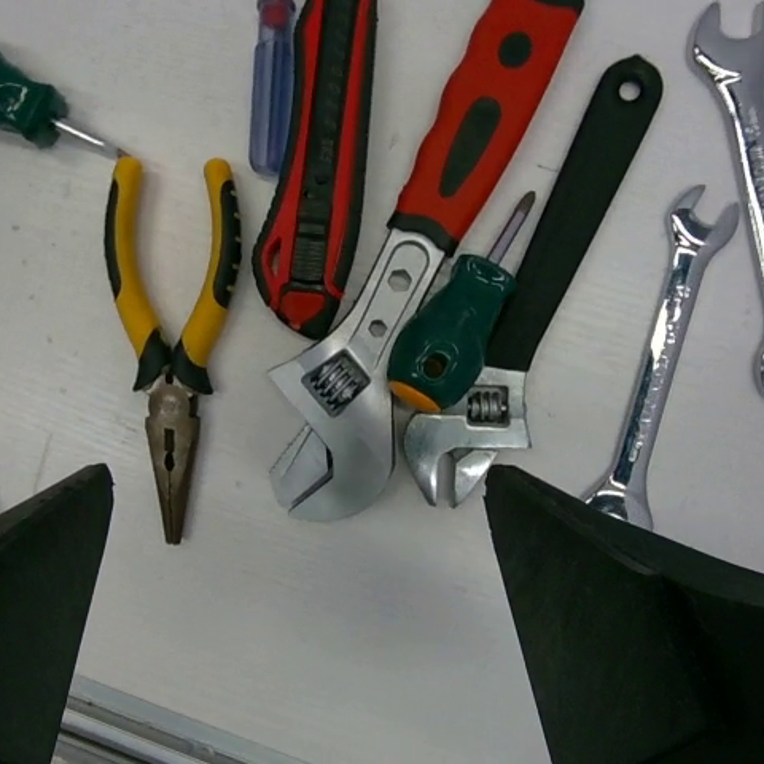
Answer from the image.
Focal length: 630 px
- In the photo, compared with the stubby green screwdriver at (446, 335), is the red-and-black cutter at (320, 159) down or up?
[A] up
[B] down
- [A] up
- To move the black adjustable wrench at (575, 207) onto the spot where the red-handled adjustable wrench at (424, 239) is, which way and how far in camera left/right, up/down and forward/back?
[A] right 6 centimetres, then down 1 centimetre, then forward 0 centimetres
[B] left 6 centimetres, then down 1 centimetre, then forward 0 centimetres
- [B] left 6 centimetres, then down 1 centimetre, then forward 0 centimetres
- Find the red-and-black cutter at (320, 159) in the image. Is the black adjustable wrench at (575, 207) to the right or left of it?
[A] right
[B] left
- [A] right
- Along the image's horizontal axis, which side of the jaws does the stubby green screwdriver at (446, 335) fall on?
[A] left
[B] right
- [B] right
